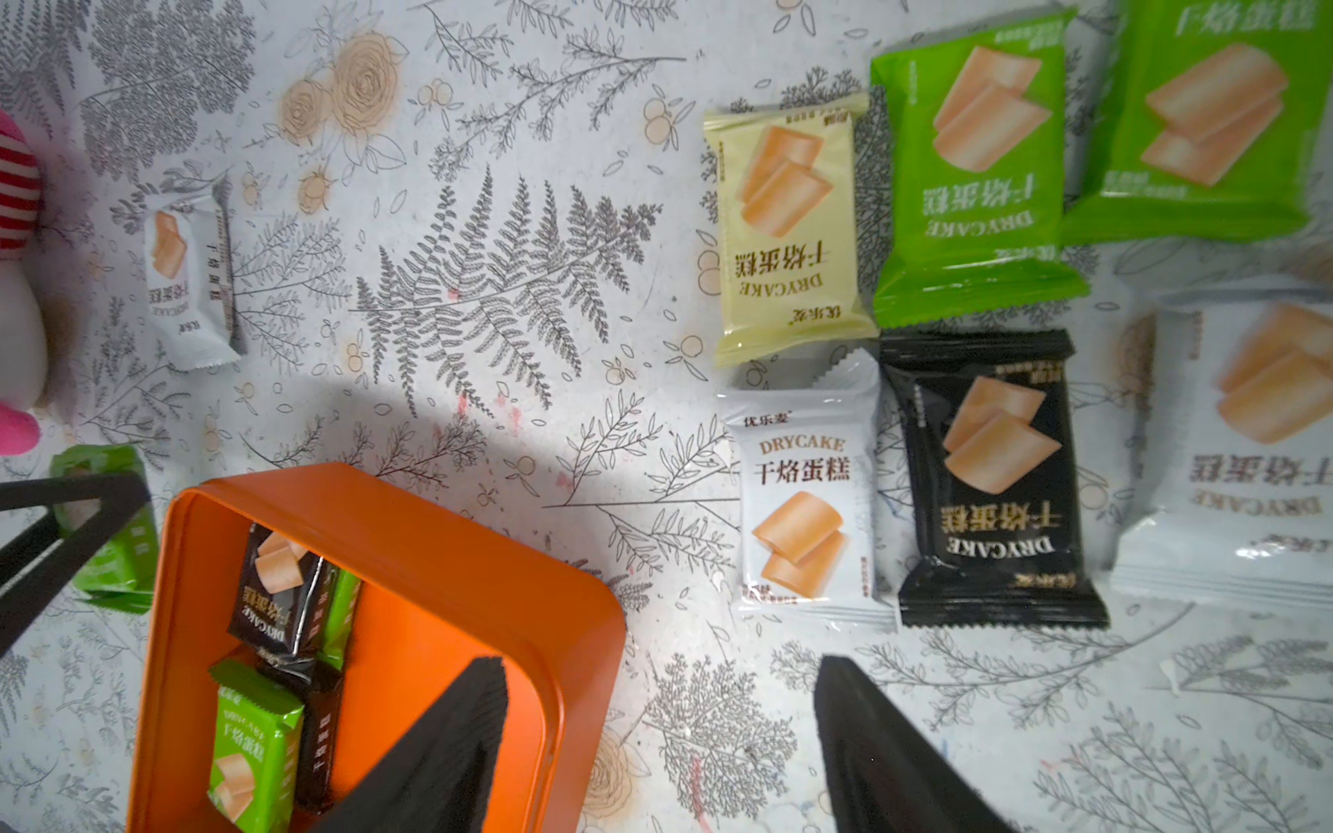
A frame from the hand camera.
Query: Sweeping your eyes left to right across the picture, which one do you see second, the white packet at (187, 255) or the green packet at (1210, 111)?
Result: The green packet
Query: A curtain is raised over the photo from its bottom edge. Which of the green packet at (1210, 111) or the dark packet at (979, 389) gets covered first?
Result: The dark packet
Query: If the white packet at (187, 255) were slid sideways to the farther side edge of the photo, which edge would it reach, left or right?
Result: Right
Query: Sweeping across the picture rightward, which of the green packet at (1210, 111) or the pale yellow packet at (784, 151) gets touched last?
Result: The green packet
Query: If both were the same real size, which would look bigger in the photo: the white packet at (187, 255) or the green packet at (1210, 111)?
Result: The green packet
